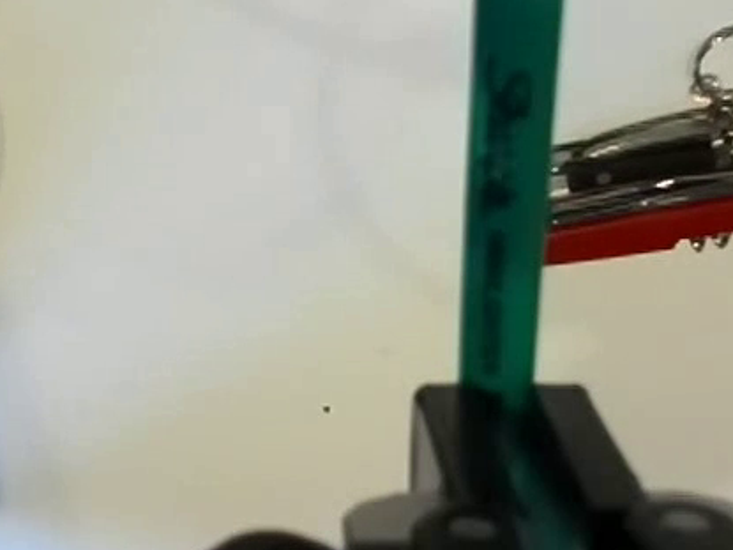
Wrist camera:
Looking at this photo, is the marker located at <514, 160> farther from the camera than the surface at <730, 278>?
No
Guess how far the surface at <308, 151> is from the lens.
Around 42.6 centimeters
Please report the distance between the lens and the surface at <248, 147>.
Around 42.5 centimeters
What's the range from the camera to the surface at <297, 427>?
Around 54.2 centimeters
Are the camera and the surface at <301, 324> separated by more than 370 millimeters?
Yes
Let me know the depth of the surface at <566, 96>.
Around 41.0 centimeters
